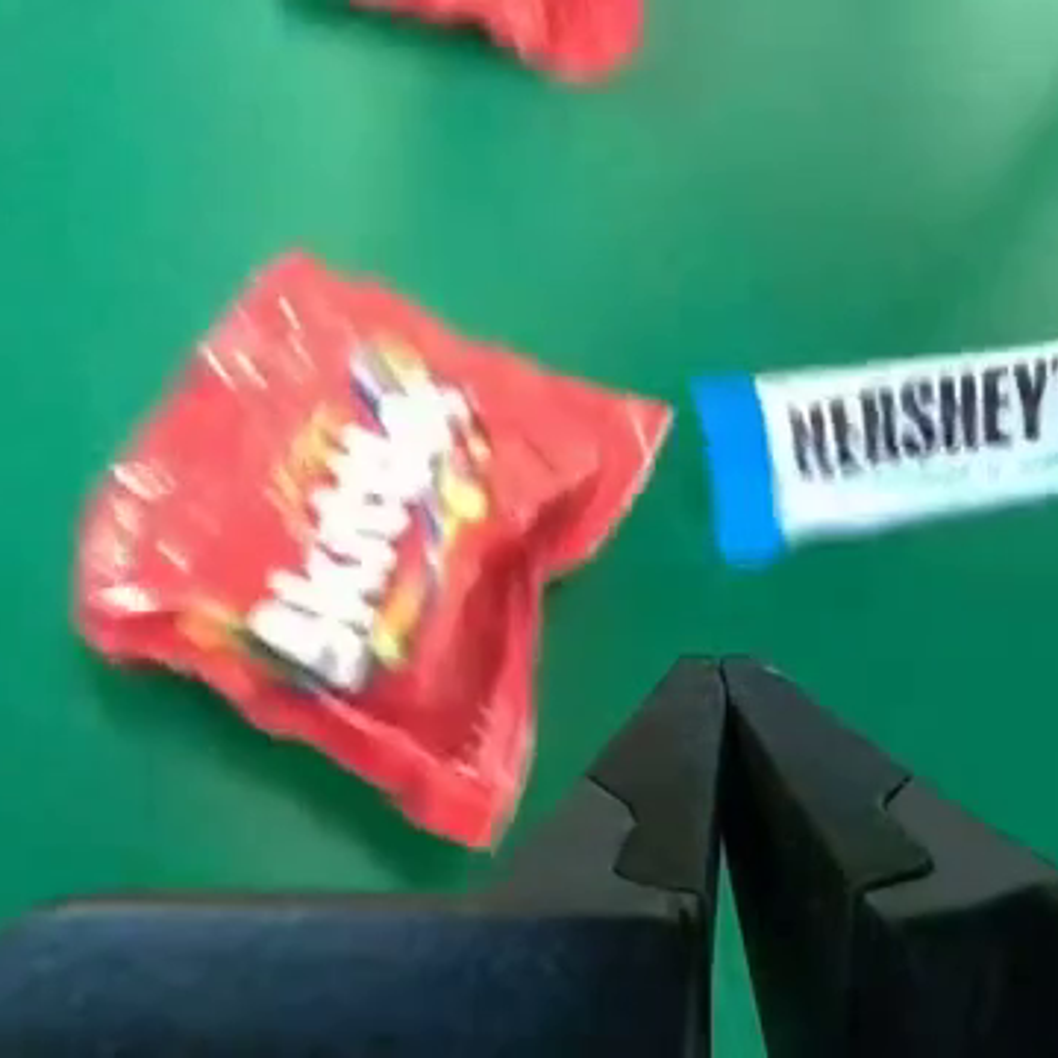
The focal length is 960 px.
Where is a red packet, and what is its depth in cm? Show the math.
Location: (354, 545)
Edge pixels: (128, 445), (538, 615)
Span in the image = √((538 - 128)² + (615 - 445)²) = 444 px
Actual span ≈ 6.5 cm
Distance = focal length × actual span / span in the image = 960 × 6.5 / 444 = 14.1 cm
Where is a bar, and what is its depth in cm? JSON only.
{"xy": [968, 445], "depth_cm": 15.8}
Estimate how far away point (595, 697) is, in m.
0.16
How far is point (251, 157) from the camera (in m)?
0.17
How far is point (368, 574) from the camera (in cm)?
13.6
